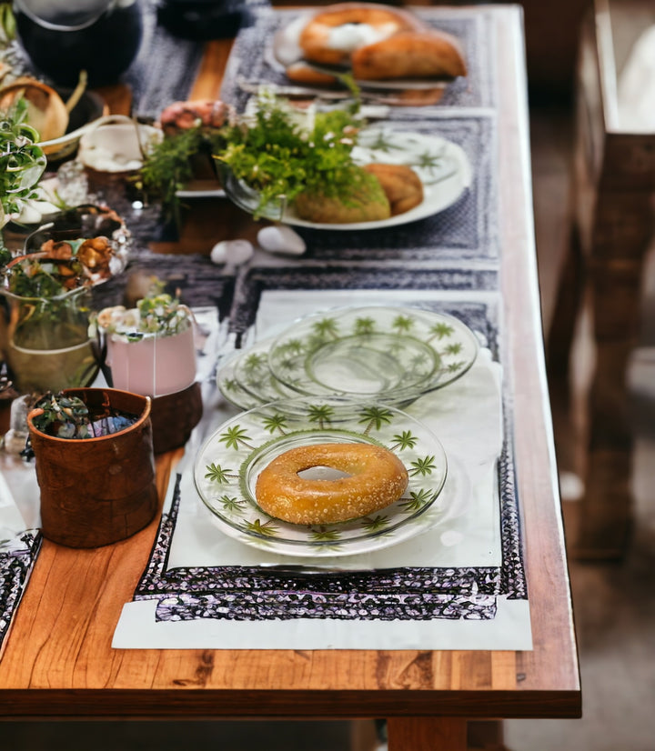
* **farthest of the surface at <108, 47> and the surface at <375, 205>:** the surface at <108, 47>
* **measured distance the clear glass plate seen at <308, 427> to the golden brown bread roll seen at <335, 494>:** 0.5ft
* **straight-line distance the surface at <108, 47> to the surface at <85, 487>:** 3.2ft
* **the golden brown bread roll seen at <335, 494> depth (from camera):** 4.4ft
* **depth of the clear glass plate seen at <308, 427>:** 4.9ft
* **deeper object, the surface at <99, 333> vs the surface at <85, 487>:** the surface at <99, 333>
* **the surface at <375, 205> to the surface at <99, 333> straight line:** 1.4ft
